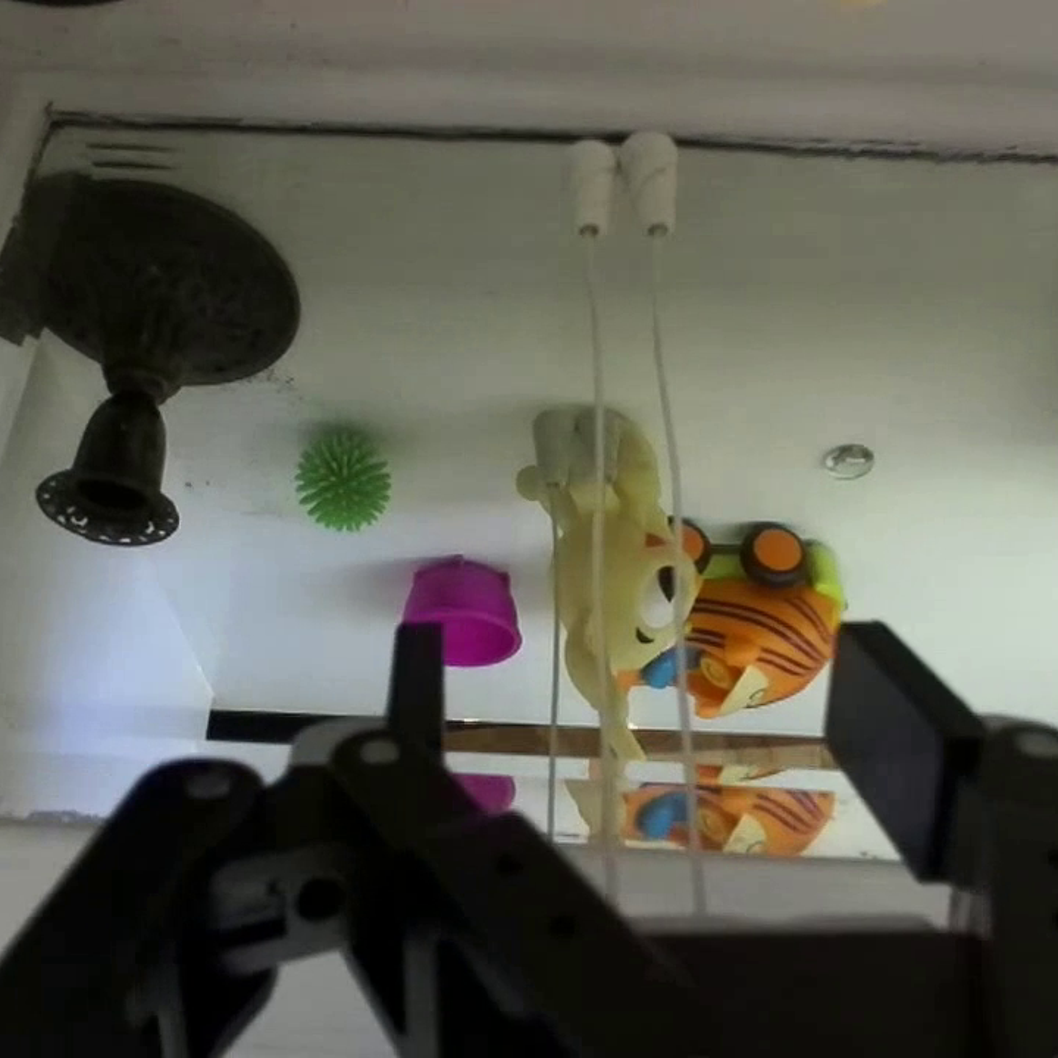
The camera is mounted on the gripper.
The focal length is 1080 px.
In the image, the dark candlestick is, relative to the green spiky ball, on the left.
Toward the dark candlestick, the green spiky ball must move in the image in this vertical direction: up.
